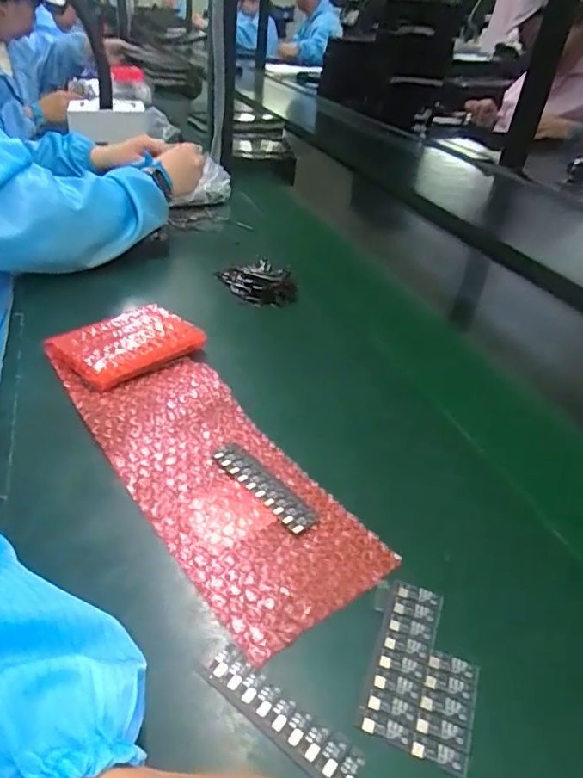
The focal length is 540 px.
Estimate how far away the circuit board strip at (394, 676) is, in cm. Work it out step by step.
Edges: (417, 586), (383, 738)
Real size ≈ 8.7 cm
Size in the image = √((417 - 383)² + (738 - 586)²) = 156 px
Depth = focal length × real size / size in the image = 540 × 8.7 / 156 = 30.1 cm
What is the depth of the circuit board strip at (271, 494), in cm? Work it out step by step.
Edges: (220, 447), (310, 528)
Real size ≈ 9.0 cm
Size in the image = √((310 - 220)² + (528 - 447)²) = 121 px
Depth = focal length × real size / size in the image = 540 × 9.0 / 121 = 40.2 cm
